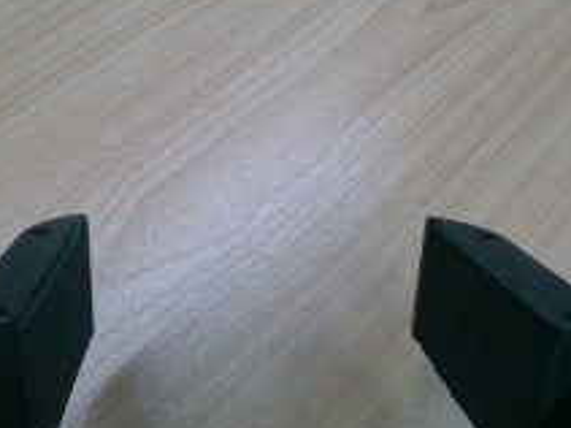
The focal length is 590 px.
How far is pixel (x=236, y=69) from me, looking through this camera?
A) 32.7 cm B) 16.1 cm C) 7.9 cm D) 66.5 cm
B
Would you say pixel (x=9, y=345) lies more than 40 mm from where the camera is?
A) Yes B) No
A
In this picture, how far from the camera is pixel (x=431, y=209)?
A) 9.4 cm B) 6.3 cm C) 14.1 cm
C
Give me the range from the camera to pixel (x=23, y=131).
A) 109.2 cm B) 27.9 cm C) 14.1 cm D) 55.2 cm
C
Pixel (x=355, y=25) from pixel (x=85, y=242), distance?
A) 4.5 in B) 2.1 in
A
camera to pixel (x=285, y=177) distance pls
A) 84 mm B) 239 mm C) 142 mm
C
